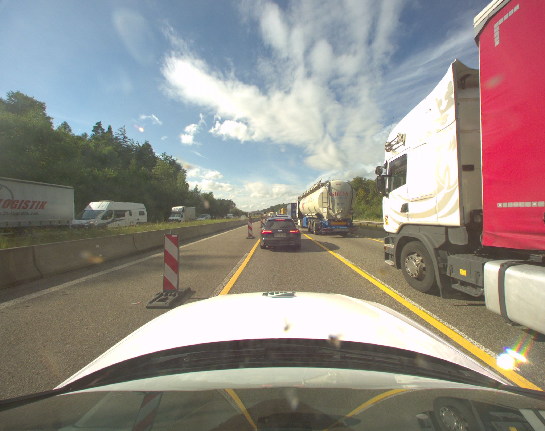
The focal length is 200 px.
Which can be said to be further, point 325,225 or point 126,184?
point 126,184

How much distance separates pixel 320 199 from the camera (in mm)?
13395

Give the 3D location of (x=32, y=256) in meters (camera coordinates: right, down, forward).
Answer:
(-6.19, 1.06, 5.17)

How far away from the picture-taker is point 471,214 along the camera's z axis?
125 inches

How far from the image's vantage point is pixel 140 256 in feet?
25.6

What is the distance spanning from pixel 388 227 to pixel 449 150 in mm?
2226

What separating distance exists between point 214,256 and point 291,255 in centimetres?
301

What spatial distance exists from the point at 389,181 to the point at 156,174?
55287mm

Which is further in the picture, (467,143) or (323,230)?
(323,230)

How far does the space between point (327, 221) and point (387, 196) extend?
8.32 m

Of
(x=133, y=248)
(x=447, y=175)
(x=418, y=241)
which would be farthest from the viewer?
(x=133, y=248)

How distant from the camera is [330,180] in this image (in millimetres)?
14255

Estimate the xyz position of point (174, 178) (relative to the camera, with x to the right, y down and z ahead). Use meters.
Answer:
(-25.94, -9.04, 52.07)

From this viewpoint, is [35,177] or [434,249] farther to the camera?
[35,177]

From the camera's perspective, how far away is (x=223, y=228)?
22.7 meters

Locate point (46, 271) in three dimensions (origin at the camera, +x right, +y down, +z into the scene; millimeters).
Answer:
(-5939, 1462, 5272)

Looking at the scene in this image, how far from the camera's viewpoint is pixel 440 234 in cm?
347

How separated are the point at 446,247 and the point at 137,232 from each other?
11.2 metres

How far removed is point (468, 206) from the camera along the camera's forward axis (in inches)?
126

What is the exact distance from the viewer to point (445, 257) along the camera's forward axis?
3344 mm

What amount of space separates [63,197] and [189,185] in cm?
5231

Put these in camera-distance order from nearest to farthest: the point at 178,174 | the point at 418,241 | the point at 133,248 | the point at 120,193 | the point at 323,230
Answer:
1. the point at 418,241
2. the point at 133,248
3. the point at 323,230
4. the point at 120,193
5. the point at 178,174

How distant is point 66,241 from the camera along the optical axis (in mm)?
6029
